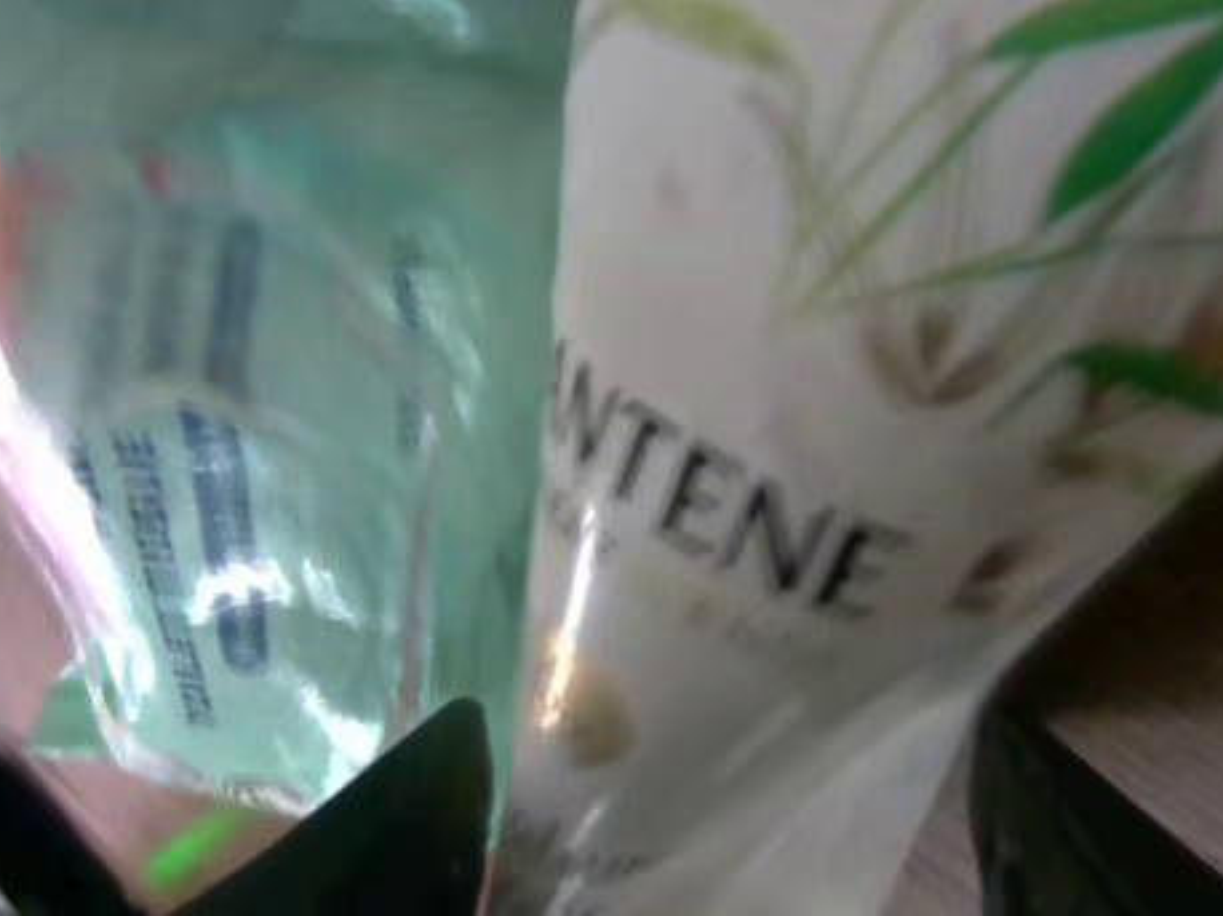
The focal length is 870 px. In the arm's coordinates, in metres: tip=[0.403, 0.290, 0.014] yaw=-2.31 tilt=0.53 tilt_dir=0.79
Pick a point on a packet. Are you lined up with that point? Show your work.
Packet: at (1002, 206)
Where the gripper would land: (716, 750)
Gap right in the image ~ 0.023 m
Gap up in the image ~ 0.060 m
Image right, in the arm's axes = (cos(yaw), sin(yaw)) = (cos(-2.31), sin(-2.31)) = (-0.674, -0.739)
Image up, in the arm's axes = (-sin(yaw), cos(yaw)) = (0.739, -0.674)
Move = gap right * image right + gap up * image up = 0.023 * (-0.674, -0.739) + 0.060 * (0.739, -0.674) = (0.029, -0.057) m
New position = tip + move = (0.403, 0.290) + (0.029, -0.057) = (0.432, 0.233) m
Length of the move = sqrt(0.029**2 + (-0.057)**2) = 0.064 m
Lined up (within 0.02 m)? 0.064 >= 0.02, so no
